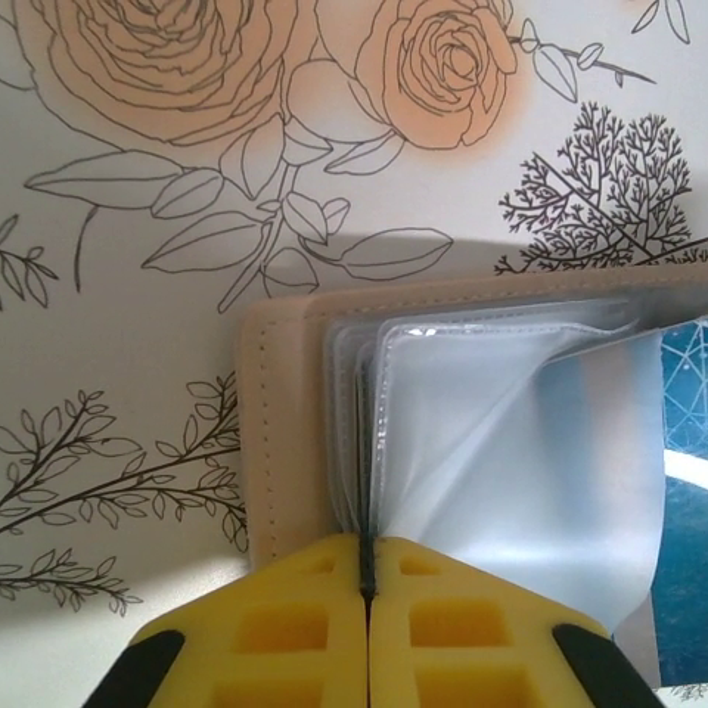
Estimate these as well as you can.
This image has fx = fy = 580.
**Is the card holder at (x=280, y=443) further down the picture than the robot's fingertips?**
no

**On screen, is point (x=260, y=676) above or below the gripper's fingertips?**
below

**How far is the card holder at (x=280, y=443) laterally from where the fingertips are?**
0.6 in to the left

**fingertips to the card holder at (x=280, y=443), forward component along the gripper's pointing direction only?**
about 0.4 in

